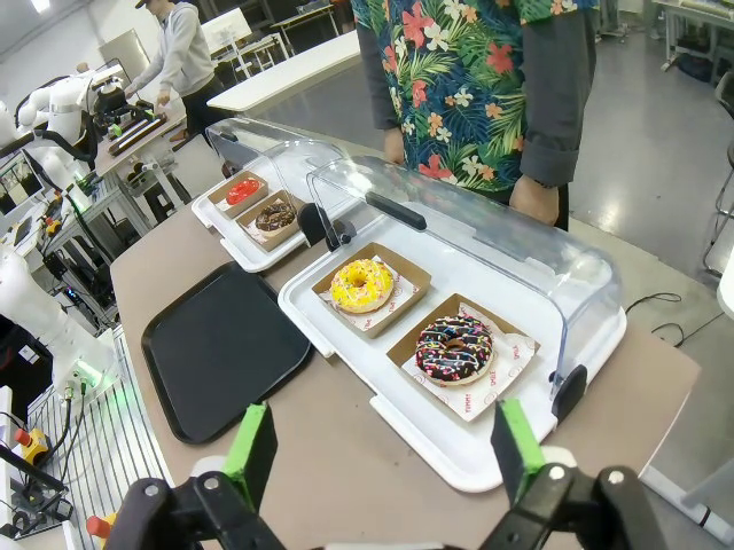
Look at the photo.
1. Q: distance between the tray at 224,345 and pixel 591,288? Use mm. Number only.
554
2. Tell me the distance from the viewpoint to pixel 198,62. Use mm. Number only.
1933
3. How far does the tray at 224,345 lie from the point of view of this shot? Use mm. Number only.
655
